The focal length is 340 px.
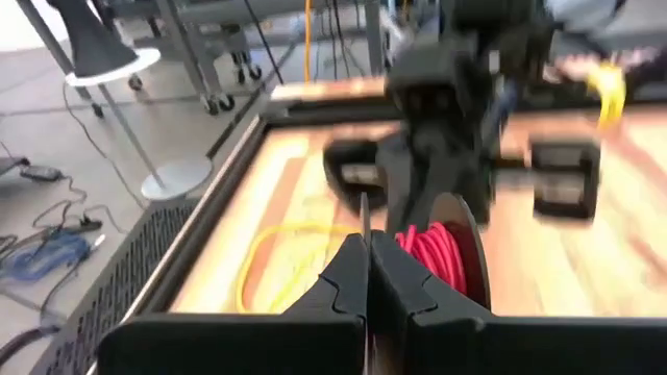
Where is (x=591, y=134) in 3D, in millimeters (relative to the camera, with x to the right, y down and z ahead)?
(319, -70, 416)

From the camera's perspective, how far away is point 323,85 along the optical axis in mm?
652

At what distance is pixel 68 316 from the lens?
124.4cm

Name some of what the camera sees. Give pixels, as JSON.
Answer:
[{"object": "red cord", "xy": [438, 255]}]

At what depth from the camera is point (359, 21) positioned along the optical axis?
198.7cm

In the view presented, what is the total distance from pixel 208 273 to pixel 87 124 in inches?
118.48

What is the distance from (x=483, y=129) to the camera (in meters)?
0.228

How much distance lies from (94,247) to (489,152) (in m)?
1.785

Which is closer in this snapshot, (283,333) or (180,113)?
(283,333)

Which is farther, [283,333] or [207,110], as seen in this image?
[207,110]

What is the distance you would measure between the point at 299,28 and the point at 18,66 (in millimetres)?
4086

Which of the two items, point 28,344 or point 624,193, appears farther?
point 28,344

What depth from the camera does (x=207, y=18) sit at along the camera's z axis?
6.689ft

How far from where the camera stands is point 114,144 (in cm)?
228.9

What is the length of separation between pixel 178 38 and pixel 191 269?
223.4cm

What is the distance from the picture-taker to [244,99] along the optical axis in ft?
8.393

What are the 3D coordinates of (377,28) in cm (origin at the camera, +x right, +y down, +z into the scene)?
(24.2, -94.5, 195.4)

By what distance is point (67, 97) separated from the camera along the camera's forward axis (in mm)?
3085
